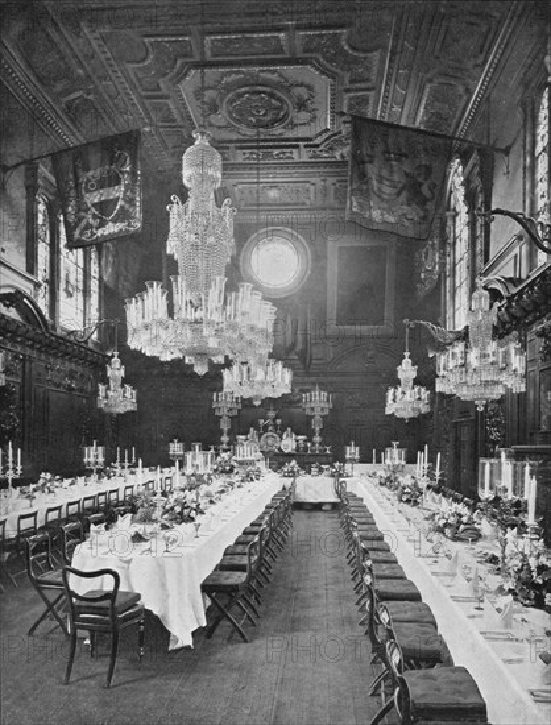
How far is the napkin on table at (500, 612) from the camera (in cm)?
367.7
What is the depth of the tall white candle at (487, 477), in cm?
454.5
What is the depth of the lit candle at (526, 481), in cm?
382.2
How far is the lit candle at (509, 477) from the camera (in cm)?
478.1
